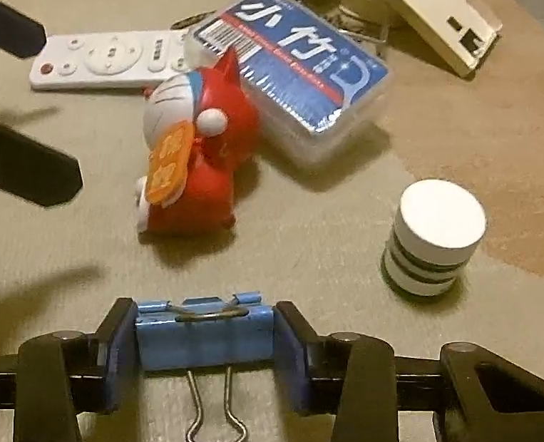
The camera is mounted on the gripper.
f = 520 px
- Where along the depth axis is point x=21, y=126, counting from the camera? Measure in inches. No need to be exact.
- About 9 in.
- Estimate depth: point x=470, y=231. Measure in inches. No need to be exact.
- About 6 in.
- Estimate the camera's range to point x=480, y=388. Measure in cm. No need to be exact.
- About 8 cm.
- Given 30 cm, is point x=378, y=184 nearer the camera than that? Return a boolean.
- True
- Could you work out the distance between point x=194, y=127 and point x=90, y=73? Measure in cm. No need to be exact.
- About 10 cm.
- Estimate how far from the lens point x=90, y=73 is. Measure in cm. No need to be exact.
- About 25 cm.
